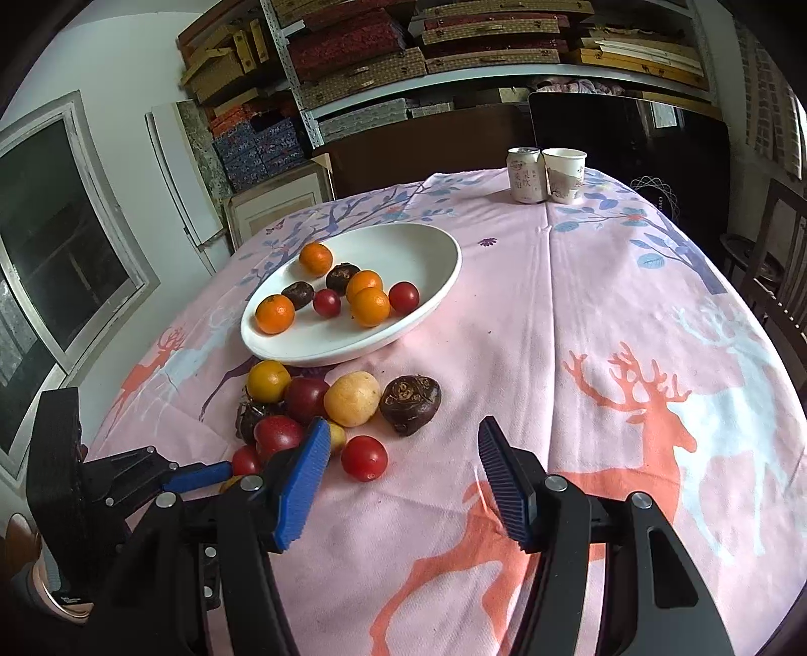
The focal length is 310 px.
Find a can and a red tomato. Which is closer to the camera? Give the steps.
Can: pixel (525, 162), depth ≈ 40.0 cm
Red tomato: pixel (365, 458), depth ≈ 17.8 cm
Depths: 17.8 < 40.0
Closer: red tomato
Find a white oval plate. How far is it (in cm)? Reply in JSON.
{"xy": [421, 254], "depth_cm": 36.3}
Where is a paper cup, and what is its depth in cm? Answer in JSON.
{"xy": [564, 162], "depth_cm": 36.4}
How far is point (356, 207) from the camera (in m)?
0.623
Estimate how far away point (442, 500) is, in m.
0.165
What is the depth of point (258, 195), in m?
1.269
